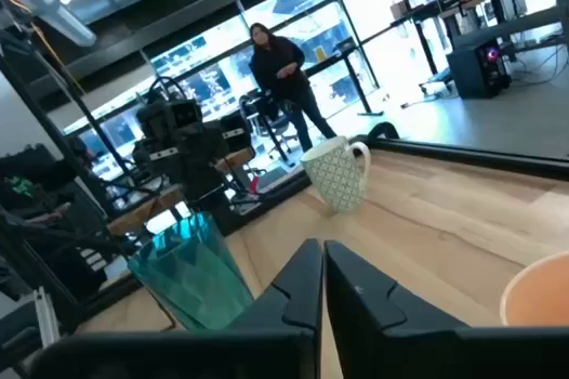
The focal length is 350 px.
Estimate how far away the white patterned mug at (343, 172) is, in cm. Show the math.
Actual size ≈ 11.9 cm
Opposite edges: (326, 141), (360, 203)
Size in pixels = √((360 − 326)² + (203 − 141)²) = 71 px
Distance from the camera = focal length × actual size / size in pixels = 350 × 11.9 / 71 = 58.7 cm
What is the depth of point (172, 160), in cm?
55.3
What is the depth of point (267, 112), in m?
4.622
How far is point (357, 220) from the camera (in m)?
0.541
